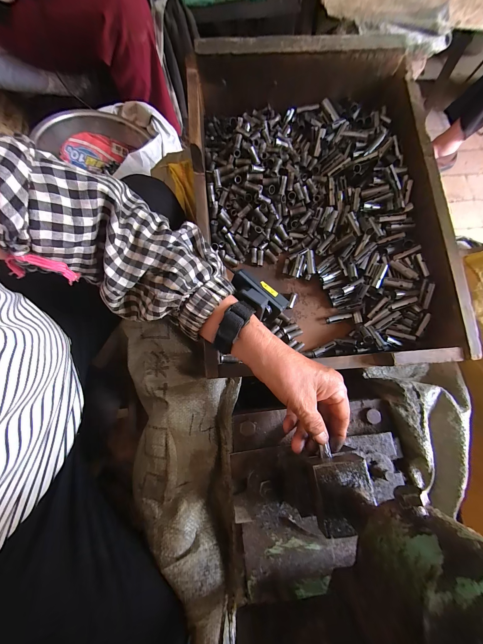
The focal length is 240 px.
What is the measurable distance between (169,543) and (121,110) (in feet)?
3.131

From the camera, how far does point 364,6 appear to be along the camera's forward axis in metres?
0.625

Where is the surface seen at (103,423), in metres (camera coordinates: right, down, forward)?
(-0.317, 0.236, 0.553)

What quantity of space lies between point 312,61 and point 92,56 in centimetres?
63.7

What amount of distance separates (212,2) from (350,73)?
0.516 m

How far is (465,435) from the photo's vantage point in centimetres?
29.4

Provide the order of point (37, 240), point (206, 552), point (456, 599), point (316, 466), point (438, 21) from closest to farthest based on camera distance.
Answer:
point (456, 599), point (37, 240), point (316, 466), point (206, 552), point (438, 21)

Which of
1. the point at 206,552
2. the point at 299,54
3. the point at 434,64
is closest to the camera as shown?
the point at 206,552

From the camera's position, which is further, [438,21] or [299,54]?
[438,21]

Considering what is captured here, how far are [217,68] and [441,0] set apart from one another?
2.297 ft

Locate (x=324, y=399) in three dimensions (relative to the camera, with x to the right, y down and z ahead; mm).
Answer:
(88, 84, 256)

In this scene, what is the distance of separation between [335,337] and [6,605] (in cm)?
49.1

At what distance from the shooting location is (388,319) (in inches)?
13.41

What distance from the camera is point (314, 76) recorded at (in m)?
0.385

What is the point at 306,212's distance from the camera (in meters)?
0.387

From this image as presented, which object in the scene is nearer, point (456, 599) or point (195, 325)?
point (456, 599)

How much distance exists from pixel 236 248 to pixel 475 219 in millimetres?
1073

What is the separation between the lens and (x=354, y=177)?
38.9 cm

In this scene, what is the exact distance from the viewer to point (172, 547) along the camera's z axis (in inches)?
11.46

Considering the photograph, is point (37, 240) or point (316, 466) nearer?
point (37, 240)

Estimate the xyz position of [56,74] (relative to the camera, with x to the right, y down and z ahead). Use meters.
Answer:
(-0.533, -0.709, 0.732)

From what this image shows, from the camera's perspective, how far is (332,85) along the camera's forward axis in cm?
39.6

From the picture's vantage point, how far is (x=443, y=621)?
84mm
